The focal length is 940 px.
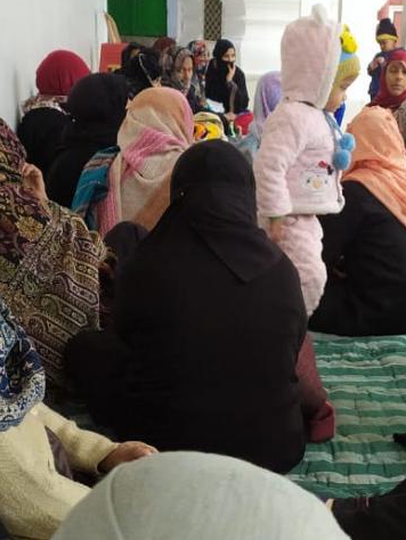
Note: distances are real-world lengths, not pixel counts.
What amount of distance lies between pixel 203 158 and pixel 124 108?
1.80 meters

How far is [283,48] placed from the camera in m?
3.59

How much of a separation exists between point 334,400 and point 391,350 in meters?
0.51

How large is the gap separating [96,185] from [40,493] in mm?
2086

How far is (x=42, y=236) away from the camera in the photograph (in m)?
2.63

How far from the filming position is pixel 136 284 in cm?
211

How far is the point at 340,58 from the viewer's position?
153 inches

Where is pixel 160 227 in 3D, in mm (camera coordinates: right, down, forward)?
(-96, -92, 2170)

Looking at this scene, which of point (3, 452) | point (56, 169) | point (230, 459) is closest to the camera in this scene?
point (230, 459)

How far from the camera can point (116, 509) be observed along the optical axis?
65 centimetres

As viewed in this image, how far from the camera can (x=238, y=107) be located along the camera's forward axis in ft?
26.0

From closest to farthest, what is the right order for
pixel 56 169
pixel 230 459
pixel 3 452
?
pixel 230 459 → pixel 3 452 → pixel 56 169

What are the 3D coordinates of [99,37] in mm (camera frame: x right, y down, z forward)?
(-1097, -2457, 10580)

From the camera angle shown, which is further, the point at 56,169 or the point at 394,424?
the point at 56,169

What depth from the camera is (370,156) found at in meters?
3.44

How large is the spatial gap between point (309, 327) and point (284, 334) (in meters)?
1.23

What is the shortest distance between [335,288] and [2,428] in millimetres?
2009

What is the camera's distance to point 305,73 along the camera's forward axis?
3.49 metres

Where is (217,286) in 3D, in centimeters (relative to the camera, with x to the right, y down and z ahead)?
(3, 4, 205)

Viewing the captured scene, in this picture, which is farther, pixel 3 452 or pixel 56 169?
pixel 56 169

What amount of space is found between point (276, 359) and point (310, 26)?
5.77ft

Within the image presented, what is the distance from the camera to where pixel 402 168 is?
3.44m

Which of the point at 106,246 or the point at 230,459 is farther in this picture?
the point at 106,246
